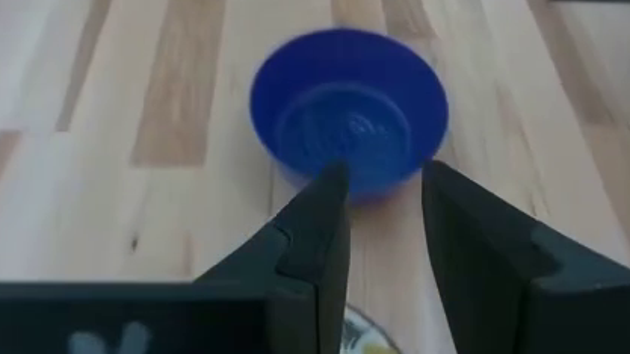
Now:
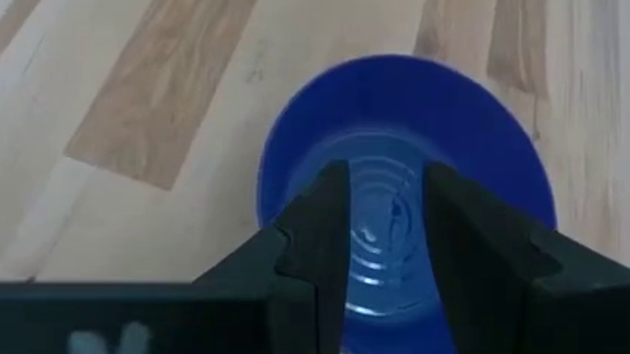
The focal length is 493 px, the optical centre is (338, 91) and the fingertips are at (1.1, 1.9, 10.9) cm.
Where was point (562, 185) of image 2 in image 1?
[462, 86]
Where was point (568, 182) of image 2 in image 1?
[466, 83]
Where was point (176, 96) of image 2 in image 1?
[187, 113]
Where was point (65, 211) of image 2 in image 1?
[142, 197]
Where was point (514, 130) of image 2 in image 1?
[418, 63]
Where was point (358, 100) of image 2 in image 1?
[304, 69]
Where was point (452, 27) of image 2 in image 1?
[354, 15]
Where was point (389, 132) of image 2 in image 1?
[335, 86]
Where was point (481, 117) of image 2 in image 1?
[393, 60]
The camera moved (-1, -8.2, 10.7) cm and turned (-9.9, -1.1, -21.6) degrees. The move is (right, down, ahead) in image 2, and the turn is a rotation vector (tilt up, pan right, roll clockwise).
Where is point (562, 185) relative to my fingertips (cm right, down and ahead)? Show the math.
Same point in image 1: (462, 86)
Lens distortion: small
With the camera's turn undone = (462, 86) rotated by (9.9, 1.1, 21.6) degrees = (482, 51)
Disparity in y = 51 - 185 = -134 px
Pixels from centre = 51 - 91 = -40 px
Depth = (focal length * move down - pixels from centre * move ahead) / disparity = (493 * (-8.2) - (-40) * 10.7) / (-134) = (-4042.6 - (-428)) / (-134) = -3614.6 / (-134) = 27.0 cm
Right of the camera = (x - centre x) * depth / focal length = (562 - 338) * 27.0 / 493 = 12.3 cm
Down from the camera = (y - centre y) * depth / focal length = (185 - 91) * 27.0 / 493 = 5.1 cm
Offset = (right, down, depth) - fingertips = (12.3, 5.1, 27.0) - (1.1, 1.9, 10.9) = (11.2, 3.2, 16.1) cm
Between the fingers? no
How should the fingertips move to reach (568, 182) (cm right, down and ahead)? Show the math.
Same point in image 1: (466, 83)
Lens distortion: small
With the camera's turn undone = (466, 83) rotated by (9.9, 1.1, 21.6) degrees = (487, 49)
Disparity in y = 49 - 182 = -133 px
Pixels from centre = 49 - 91 = -42 px
Depth = (focal length * move down - pixels from centre * move ahead) / disparity = (493 * (-8.2) - (-42) * 10.7) / (-133) = (-4042.6 - (-449.4)) / (-133) = -3593.2 / (-133) = 27.0 cm
Right of the camera = (x - centre x) * depth / focal length = (568 - 338) * 27.0 / 493 = 12.6 cm
Down from the camera = (y - centre y) * depth / focal length = (182 - 91) * 27.0 / 493 = 5.0 cm
Offset = (right, down, depth) - fingertips = (12.6, 5.0, 27.0) - (1.1, 1.9, 10.9) = (11.5, 3.1, 16.1) cm
Between the fingers? no
